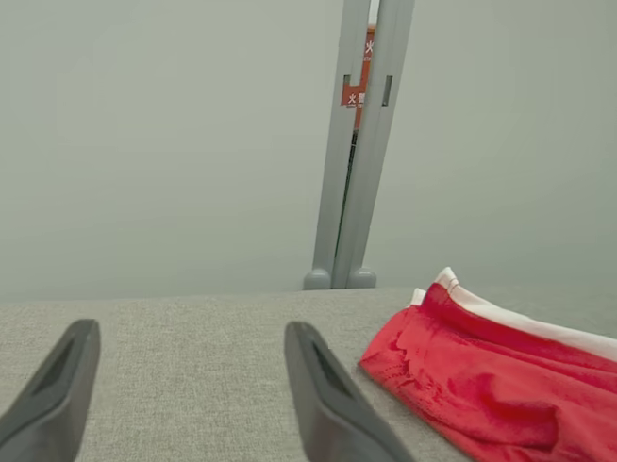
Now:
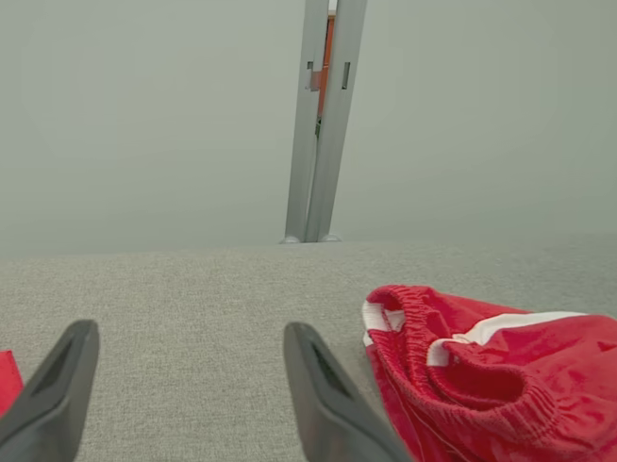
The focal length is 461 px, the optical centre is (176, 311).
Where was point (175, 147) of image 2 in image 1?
[189, 170]
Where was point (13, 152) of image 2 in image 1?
[9, 174]
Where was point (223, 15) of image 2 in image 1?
[247, 22]
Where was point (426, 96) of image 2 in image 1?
[478, 115]
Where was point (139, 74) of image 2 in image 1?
[150, 88]
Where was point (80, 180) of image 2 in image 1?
[83, 206]
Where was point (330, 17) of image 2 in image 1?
[370, 30]
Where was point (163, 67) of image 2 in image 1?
[178, 81]
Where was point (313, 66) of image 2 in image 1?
[350, 80]
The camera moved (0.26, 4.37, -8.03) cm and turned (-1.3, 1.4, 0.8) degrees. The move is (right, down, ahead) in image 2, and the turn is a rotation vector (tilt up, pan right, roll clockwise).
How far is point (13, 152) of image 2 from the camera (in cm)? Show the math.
Same point in image 1: (9, 174)
Lens distortion: small
Corrected for the turn = (9, 174) rotated by (1.3, -1.4, -0.8) degrees = (-7, 164)
Parallax in x = -7 − 13 = -20 px
Pixels from centre = -7 − 176 = -183 px
Depth = (focal length × move right − pixels from centre × move ahead) / parallax = (461 × 0.26 − (-183) × (-8.03)) / (-20) = (119.86 − 1469.49) / (-20) = -1349.63 / (-20) = 67.5 cm
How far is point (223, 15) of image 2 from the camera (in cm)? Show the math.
Same point in image 1: (247, 22)
Lens distortion: small
Corrected for the turn = (247, 22) rotated by (1.3, -1.4, -0.8) degrees = (232, 7)
Parallax in x = 232 − 223 = 9 px, too small to triangulate
Depth ≈ 59.0 cm
